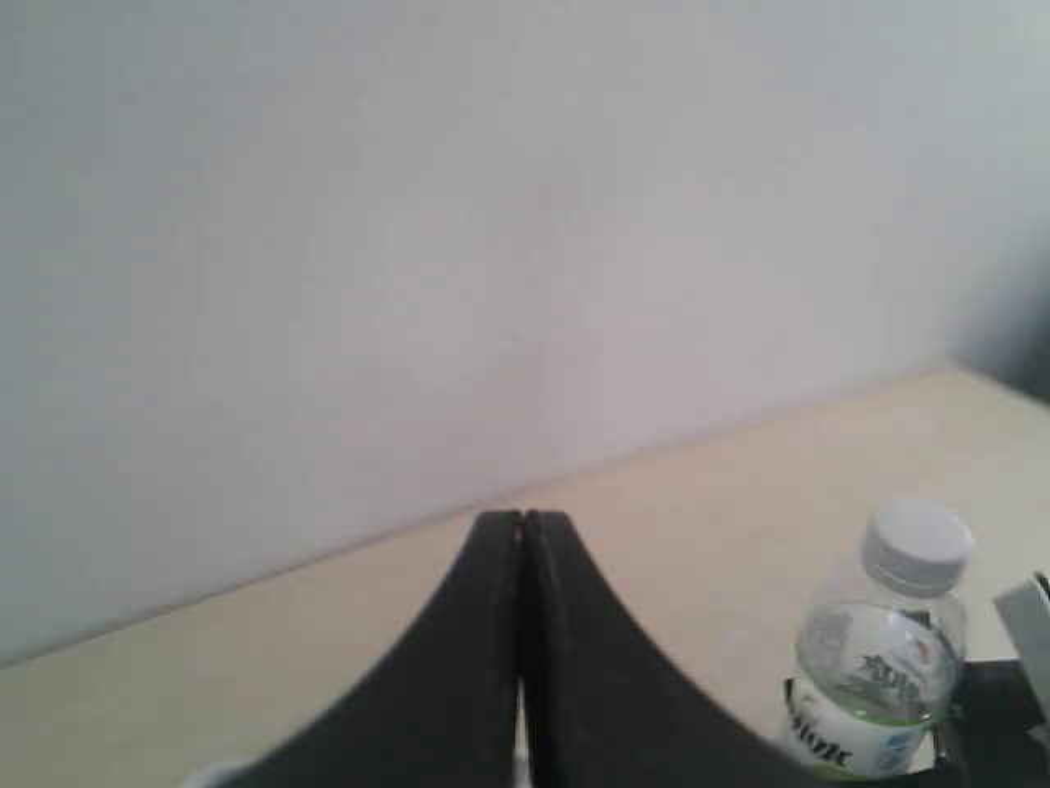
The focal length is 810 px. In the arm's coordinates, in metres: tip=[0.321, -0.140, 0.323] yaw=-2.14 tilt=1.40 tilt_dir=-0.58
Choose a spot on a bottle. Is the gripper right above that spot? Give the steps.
Bottle: pixel (870, 698)
Where the gripper would land: below the picture
Gap right in the picture ~ 0.164 m
Gap up in the picture ~ 0.150 m
Picture right, in the arm's axes = (cos(yaw), sin(yaw)) = (cos(-2.14), sin(-2.14)) = (-0.539, -0.842)
Picture up, in the arm's axes = (-sin(yaw), cos(yaw)) = (0.842, -0.539)
Move = gap right * picture right + gap up * picture up = 0.164 * (-0.539, -0.842) + 0.150 * (0.842, -0.539) = (0.038, -0.219) m
Goal = tip + move = (0.321, -0.140) + (0.038, -0.219) = (0.359, -0.359) m
Length of the move = sqrt(0.038**2 + (-0.219)**2) = 0.222 m
Lined up (within 0.02 m)? 0.222 >= 0.02, so no
